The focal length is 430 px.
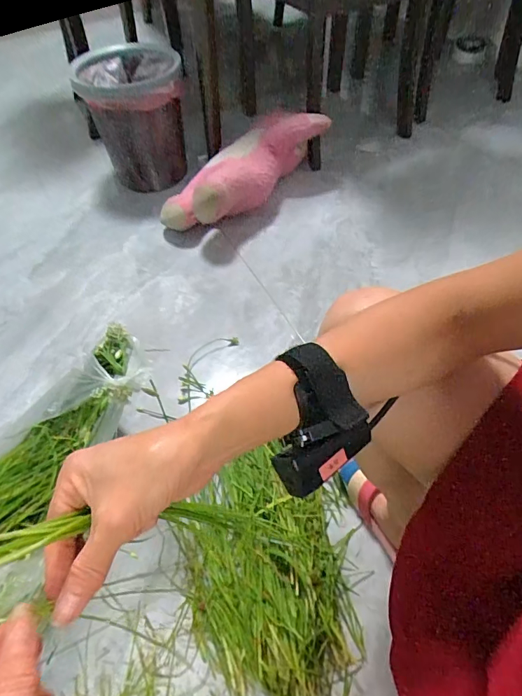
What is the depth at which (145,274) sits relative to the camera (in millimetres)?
990

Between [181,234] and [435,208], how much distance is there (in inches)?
30.99

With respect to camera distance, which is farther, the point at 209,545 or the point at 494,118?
the point at 494,118

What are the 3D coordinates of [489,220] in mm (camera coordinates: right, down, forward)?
(723, -402, 1351)

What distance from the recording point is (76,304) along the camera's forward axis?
37.43 inches

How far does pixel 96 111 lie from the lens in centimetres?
108.3

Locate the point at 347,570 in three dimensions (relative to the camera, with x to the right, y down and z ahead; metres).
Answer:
(0.121, 0.311, 0.597)

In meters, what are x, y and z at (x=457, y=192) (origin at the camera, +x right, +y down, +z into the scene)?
(0.588, -0.464, 1.280)

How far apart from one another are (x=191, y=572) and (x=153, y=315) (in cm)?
52.2

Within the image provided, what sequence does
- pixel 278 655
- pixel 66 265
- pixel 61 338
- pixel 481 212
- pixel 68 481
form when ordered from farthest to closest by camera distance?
1. pixel 481 212
2. pixel 66 265
3. pixel 61 338
4. pixel 278 655
5. pixel 68 481

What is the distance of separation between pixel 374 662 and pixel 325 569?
0.118 metres

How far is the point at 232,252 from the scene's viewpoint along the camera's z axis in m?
1.023

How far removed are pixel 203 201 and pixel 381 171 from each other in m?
0.516

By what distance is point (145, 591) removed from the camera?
0.596m

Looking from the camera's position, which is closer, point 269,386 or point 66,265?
point 269,386

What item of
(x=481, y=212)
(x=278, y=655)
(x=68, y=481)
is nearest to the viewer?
(x=68, y=481)

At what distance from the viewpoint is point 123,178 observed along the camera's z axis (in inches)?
49.11

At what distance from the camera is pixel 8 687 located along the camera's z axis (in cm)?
18.8

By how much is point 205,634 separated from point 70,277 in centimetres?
79.7

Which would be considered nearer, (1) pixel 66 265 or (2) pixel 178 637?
(2) pixel 178 637

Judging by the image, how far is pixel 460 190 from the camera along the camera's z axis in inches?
50.17

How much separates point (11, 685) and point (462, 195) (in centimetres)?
144.5

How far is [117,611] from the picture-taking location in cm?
58.2
